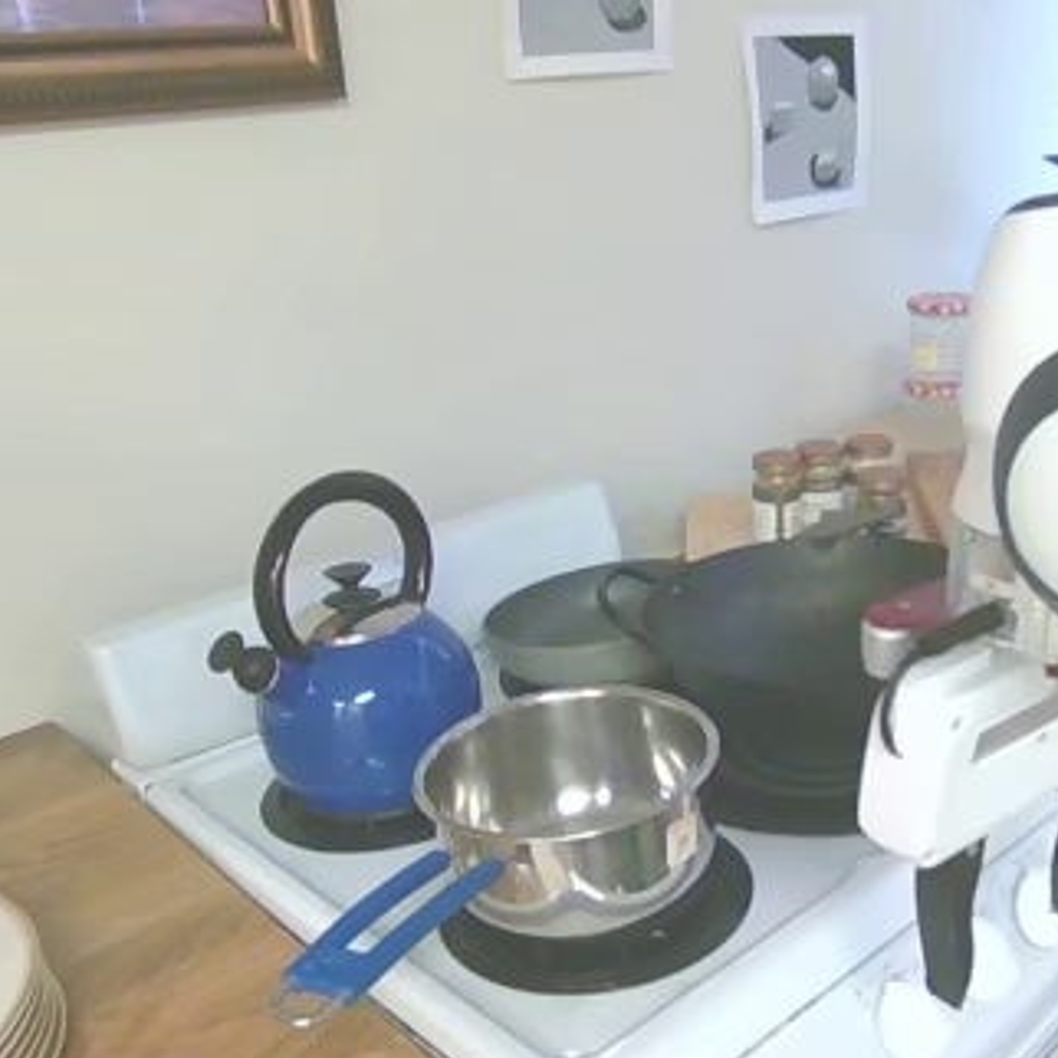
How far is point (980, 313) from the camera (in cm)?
49.7
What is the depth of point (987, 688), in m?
0.508
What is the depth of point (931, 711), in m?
0.497
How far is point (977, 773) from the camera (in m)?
0.521
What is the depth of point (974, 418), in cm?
50.8
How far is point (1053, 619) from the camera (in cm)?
50.9
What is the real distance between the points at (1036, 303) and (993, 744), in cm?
17.5
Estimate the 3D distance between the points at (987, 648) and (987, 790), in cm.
5.8
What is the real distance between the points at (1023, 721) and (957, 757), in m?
0.046
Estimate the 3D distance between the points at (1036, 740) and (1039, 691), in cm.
2.2
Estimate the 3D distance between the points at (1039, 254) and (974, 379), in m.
0.055
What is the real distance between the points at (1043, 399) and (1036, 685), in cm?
17.2
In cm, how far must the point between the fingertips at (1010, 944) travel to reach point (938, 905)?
7.2
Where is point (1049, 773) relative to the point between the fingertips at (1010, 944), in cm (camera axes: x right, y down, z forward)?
-0.1, -9.0, -6.1
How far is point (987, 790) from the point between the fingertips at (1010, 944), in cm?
12.9
